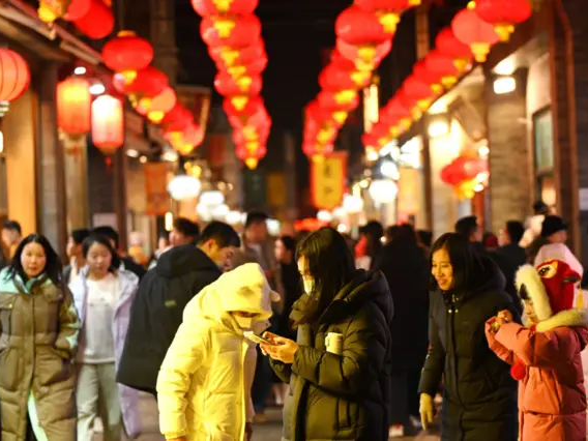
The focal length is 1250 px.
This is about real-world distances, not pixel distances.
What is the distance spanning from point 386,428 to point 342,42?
41.3ft

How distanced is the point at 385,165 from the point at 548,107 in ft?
60.4

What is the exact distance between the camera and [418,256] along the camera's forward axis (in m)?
12.4

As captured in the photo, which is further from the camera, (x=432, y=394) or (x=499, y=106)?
(x=499, y=106)

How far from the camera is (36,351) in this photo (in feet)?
30.4

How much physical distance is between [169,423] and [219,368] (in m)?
0.40

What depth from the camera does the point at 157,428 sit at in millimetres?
13264

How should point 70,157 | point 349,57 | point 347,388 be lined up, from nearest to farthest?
point 347,388 → point 349,57 → point 70,157

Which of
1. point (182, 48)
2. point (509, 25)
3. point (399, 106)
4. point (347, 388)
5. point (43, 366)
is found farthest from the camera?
point (182, 48)

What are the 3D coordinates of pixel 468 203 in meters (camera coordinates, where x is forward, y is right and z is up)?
(31.44, 4.39, 0.43)

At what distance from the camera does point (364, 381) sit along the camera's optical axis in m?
5.82

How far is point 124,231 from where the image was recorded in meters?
28.7

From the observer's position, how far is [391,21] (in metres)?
15.9

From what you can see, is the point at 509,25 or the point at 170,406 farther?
the point at 509,25

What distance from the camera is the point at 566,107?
59.9 ft

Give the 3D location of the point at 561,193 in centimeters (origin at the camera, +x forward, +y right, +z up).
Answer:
(1835, 393, 40)

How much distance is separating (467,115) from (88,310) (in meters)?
20.3

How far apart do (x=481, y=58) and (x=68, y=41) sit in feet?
20.1

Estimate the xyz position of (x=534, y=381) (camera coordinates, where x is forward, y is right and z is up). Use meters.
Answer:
(6.94, 1.34, -0.89)

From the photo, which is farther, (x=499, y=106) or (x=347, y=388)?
(x=499, y=106)

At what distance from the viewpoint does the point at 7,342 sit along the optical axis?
30.4 feet

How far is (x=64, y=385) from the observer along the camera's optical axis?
9428 millimetres

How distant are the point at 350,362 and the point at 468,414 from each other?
1719 mm
